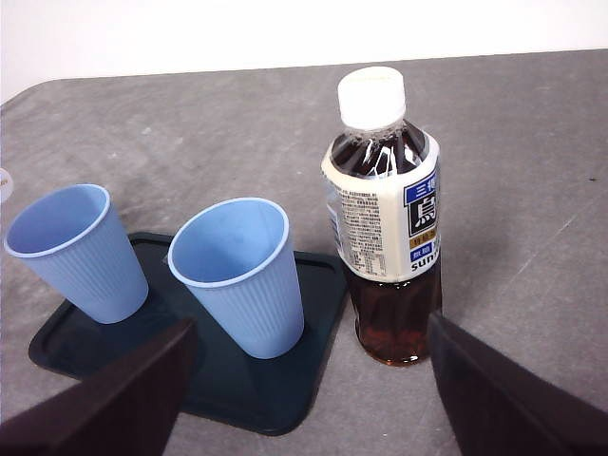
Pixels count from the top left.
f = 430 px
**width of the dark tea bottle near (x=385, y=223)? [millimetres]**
56 mm

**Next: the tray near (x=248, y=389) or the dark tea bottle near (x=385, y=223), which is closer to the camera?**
The dark tea bottle

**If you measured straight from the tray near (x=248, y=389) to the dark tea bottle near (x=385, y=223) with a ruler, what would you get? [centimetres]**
17.8 cm

